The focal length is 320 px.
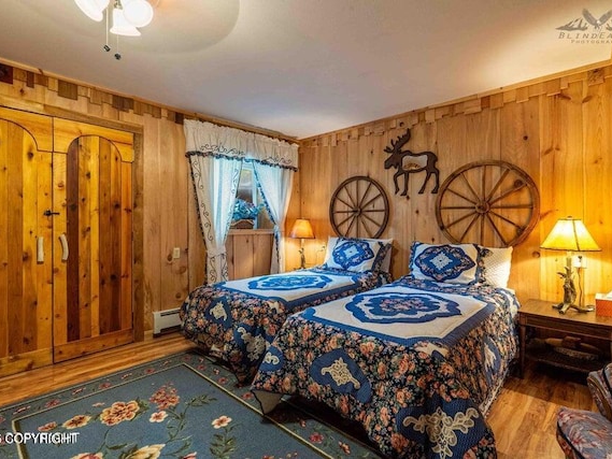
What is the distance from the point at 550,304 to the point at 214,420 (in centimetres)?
258

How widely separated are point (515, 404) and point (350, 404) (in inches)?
47.4

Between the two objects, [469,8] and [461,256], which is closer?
[469,8]

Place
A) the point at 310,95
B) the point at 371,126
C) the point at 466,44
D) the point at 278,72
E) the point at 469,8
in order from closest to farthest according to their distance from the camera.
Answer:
the point at 469,8
the point at 466,44
the point at 278,72
the point at 310,95
the point at 371,126

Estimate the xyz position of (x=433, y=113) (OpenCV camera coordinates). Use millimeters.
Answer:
(1319, -1200, 3300)

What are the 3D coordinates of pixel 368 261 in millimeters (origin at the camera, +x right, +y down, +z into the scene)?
(655, 340, 3367)

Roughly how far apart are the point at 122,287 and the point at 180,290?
57 centimetres

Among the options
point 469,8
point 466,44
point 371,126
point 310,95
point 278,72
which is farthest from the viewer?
point 371,126

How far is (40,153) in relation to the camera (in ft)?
8.40

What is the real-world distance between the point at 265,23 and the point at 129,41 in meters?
0.93

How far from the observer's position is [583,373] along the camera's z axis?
2.32 meters

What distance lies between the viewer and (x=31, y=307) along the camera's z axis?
2.55 meters

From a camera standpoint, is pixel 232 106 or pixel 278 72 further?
pixel 232 106

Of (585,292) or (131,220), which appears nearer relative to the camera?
(585,292)

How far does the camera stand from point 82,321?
9.16 feet

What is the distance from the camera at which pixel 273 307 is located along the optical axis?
233 centimetres

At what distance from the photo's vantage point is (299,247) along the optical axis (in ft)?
14.9

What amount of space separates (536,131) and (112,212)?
383 cm

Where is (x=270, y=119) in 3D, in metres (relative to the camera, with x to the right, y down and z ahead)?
(-0.41, -1.28, 3.71)

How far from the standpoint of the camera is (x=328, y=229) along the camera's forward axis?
4.26 metres

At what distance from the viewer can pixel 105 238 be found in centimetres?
292

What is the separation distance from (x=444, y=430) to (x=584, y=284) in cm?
203

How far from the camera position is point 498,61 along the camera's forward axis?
93.8 inches
